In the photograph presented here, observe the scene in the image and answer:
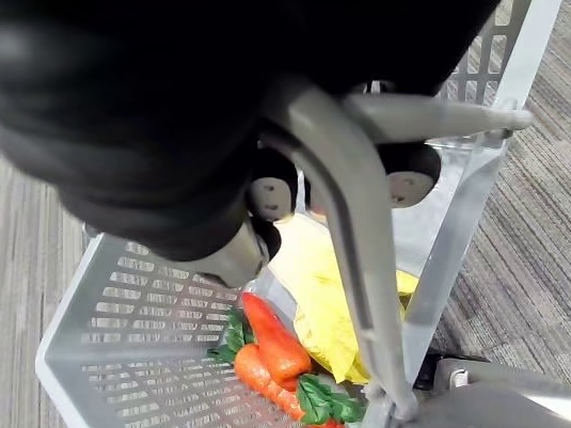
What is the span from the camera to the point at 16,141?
0.162 ft

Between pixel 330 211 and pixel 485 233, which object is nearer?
pixel 330 211

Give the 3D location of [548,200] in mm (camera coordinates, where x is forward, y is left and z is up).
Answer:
(517, -405, 21)

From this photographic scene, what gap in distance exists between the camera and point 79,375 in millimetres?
265

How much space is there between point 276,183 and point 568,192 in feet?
2.00

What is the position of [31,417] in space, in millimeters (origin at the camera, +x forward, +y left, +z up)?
(649, 559, -449)

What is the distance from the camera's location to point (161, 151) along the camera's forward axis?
51mm

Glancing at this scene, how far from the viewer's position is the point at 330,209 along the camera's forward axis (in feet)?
0.23

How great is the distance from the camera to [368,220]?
0.07 m

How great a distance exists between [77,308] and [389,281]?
30.9cm

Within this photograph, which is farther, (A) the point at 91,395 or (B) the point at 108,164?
(A) the point at 91,395

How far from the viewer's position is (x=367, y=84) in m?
0.07

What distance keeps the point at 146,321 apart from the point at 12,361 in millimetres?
692

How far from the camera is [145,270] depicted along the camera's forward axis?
0.33 metres

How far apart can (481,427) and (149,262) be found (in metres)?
0.31

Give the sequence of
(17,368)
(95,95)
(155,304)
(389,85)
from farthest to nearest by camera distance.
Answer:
(17,368) > (155,304) > (389,85) > (95,95)

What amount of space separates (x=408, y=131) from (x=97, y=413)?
30.4cm

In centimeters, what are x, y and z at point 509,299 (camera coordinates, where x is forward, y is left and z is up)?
(47.6, -32.5, -12.4)

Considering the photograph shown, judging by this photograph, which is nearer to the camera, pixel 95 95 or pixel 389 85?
pixel 95 95

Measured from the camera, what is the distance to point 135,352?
1.073ft

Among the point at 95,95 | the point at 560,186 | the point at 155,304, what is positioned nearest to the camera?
the point at 95,95

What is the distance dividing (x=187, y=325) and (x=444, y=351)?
36.6cm

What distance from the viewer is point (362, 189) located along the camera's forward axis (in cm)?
6.3
